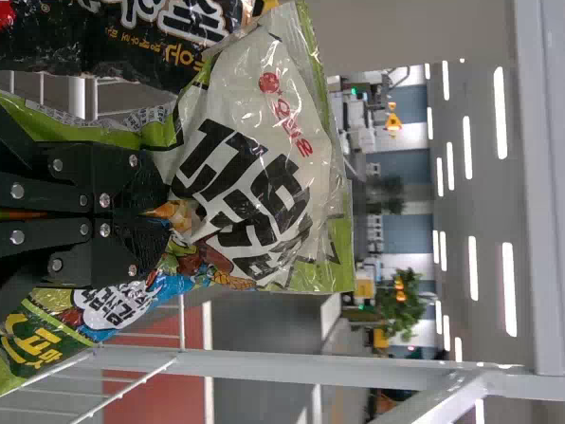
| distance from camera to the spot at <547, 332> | 8.6 inches. |
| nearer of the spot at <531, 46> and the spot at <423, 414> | The spot at <423, 414>. |
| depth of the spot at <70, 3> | 9.6 inches. |
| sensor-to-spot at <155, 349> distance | 11.6 inches. |
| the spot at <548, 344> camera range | 8.6 inches. |
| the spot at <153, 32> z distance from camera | 9.8 inches. |
